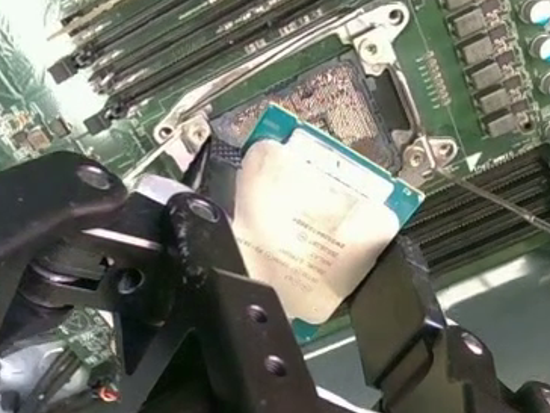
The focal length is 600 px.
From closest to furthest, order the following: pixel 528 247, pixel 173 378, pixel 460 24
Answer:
pixel 173 378 → pixel 460 24 → pixel 528 247

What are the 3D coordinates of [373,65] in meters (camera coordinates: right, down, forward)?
(0.036, -0.051, 0.224)

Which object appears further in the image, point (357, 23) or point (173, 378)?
point (357, 23)

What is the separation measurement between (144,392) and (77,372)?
23.1 cm

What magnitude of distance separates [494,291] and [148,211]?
0.635 ft

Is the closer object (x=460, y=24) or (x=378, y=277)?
(x=378, y=277)

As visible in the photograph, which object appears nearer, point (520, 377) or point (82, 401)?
point (520, 377)

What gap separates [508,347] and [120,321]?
0.176 metres

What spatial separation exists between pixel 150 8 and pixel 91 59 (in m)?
0.028

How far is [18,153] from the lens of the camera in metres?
0.237

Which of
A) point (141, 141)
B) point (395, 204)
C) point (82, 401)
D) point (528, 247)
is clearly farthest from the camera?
point (82, 401)

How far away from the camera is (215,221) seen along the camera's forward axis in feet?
0.377

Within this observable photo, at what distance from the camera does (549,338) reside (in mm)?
228

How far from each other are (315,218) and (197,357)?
6.7 centimetres

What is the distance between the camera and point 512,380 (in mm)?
219

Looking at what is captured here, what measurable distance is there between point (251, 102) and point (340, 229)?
92 millimetres

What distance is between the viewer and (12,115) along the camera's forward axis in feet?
0.752

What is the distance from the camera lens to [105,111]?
229mm

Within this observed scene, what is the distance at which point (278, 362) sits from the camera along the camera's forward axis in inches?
3.18

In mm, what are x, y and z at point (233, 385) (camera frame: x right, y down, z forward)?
(-5, 23, 74)

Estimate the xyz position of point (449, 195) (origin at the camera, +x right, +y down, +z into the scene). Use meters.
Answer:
(0.072, -0.004, 0.249)

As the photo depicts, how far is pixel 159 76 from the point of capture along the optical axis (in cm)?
22.2

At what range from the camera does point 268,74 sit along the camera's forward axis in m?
0.224
